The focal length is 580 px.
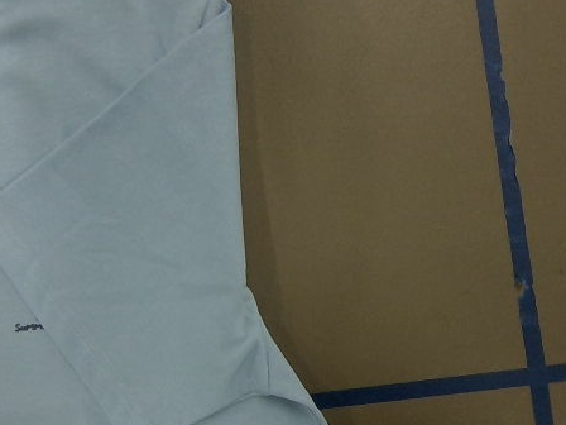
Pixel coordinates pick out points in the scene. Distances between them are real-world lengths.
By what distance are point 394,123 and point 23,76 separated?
230mm

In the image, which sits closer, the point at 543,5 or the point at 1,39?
the point at 543,5

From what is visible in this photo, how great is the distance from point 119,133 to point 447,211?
20.2 centimetres

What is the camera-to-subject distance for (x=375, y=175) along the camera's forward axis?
0.344 metres

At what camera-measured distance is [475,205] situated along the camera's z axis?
1.113 feet

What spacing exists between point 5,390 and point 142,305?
0.100 meters

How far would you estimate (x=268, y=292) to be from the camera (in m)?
0.348

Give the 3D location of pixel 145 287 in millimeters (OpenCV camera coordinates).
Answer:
(-83, 45, 351)

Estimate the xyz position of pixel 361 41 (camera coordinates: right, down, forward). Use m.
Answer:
(0.047, -0.101, 0.348)

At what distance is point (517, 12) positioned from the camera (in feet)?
1.118

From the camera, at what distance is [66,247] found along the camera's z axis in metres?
0.356

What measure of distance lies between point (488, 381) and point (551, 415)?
4.0 cm

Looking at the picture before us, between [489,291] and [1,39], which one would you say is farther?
[1,39]

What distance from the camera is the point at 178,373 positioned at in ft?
1.138

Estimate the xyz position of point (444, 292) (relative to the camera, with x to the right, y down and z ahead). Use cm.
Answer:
(9.3, 4.7, 33.9)

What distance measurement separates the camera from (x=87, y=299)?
0.353m

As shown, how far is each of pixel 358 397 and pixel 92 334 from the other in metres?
0.163

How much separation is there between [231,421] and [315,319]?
0.255ft

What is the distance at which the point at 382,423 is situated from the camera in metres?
0.339

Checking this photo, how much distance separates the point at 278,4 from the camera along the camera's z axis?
0.352 meters
